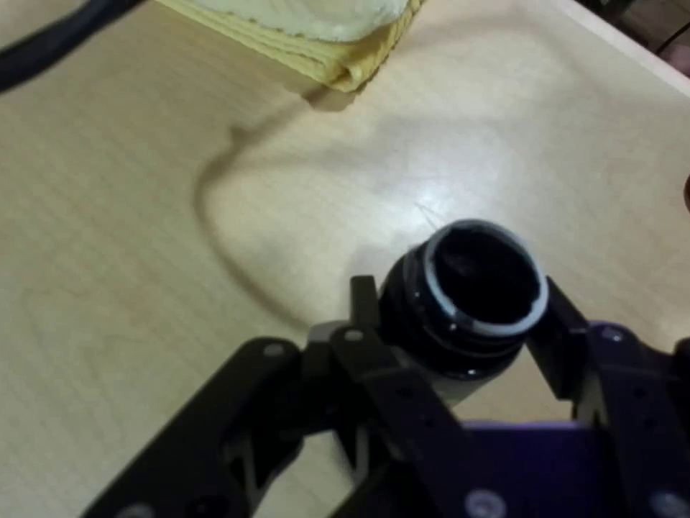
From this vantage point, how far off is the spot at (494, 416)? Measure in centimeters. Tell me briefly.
Close to 26.6 centimetres.
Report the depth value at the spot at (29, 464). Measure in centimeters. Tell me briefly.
About 23.2 centimetres.
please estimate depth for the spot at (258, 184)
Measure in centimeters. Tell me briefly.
Estimated at 28.7 centimetres.
